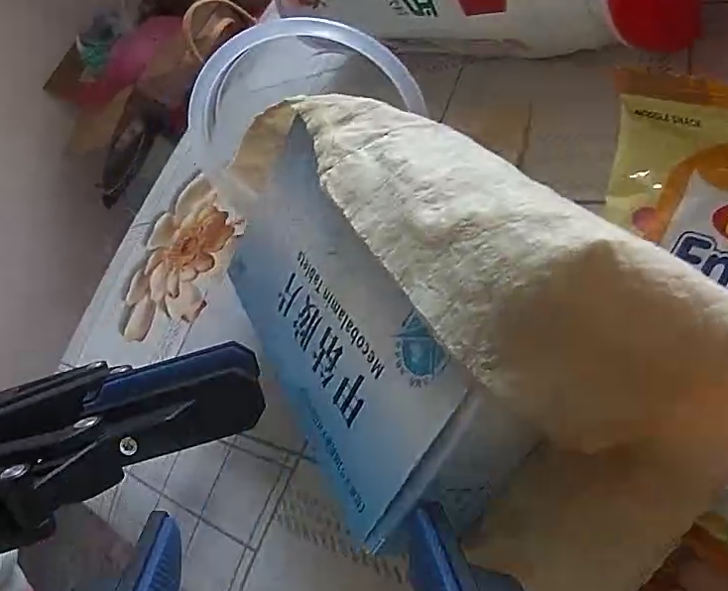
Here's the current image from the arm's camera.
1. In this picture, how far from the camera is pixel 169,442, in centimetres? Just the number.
15.9
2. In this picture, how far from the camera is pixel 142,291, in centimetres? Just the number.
32.2
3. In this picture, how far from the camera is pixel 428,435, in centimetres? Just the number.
11.8
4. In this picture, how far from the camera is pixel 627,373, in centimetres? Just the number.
10.3
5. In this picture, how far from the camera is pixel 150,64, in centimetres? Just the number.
115.3
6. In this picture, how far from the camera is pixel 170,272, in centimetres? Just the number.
31.3
